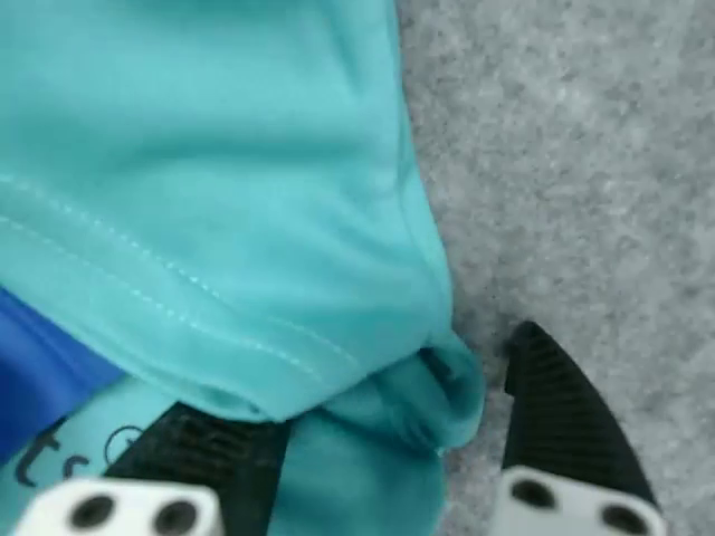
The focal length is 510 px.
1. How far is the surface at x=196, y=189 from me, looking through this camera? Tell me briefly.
Estimated at 4.1 inches.
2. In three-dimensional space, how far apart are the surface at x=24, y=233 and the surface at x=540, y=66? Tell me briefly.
roughly 4.3 inches
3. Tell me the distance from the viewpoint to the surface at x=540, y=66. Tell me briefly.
Maybe 3.7 inches.
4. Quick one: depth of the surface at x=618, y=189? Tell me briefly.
Approximately 4.0 inches.
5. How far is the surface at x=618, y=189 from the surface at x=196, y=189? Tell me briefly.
About 3.4 inches, straight-line.
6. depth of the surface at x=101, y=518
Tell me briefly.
2.9 inches from the camera.
